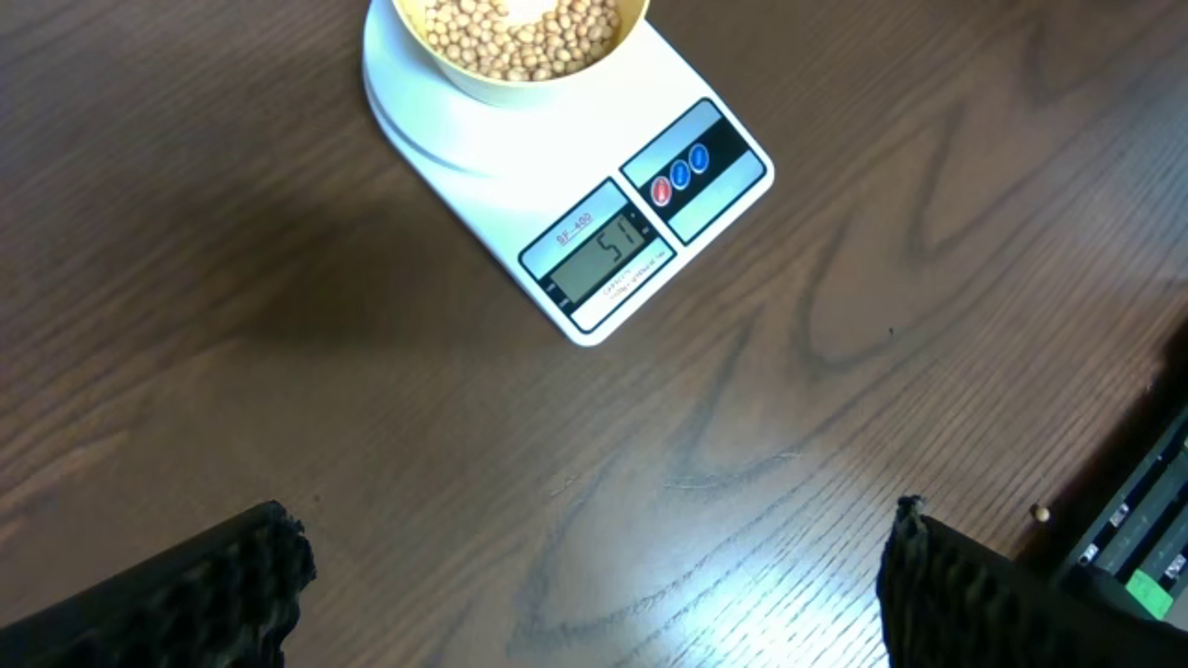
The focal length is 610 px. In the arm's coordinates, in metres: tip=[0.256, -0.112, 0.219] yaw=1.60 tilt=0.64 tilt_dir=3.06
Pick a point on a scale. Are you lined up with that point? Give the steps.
Scale: pixel (596, 182)
Spot straight below the gripper: (560, 475)
Error right in the picture ≈ 0.015 m
Error up in the picture ≈ 0.154 m
Picture right, in the arm's axes = (cos(yaw), sin(yaw)) = (cos(1.60), sin(1.60)) = (-0.029, 1.000)
Picture up, in the arm's axes = (-sin(yaw), cos(yaw)) = (-1.000, -0.029)
Move = error right · picture right + error up · picture up = 0.015 · (-0.029, 1.000) + 0.154 · (-1.000, -0.029) = (-0.154, 0.011) m
New position = tip + move = (0.256, -0.112) + (-0.154, 0.011) = (0.102, -0.101) m
Distance to move = √((-0.154)² + 0.011²) = 0.154 m
Lined up (within 0.02 m)? 0.154 ≥ 0.02, so no
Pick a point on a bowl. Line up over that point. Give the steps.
Bowl: pixel (505, 93)
Spot straight below the gripper: (560, 475)
Error right in the picture ≈ -0.029 m
Error up in the picture ≈ 0.167 m
Picture right, in the arm's axes = (cos(yaw), sin(yaw)) = (cos(1.60), sin(1.60)) = (-0.029, 1.000)
Picture up, in the arm's axes = (-sin(yaw), cos(yaw)) = (-1.000, -0.029)
Move = error right · picture right + error up · picture up = -0.029 · (-0.029, 1.000) + 0.167 · (-1.000, -0.029) = (-0.166, -0.034) m
New position = tip + move = (0.256, -0.112) + (-0.166, -0.034) = (0.090, -0.146) m
Distance to move = √((-0.166)² + (-0.034)²) = 0.169 m
Already lined up (within 0.02 m)? 0.169 ≥ 0.02, so no
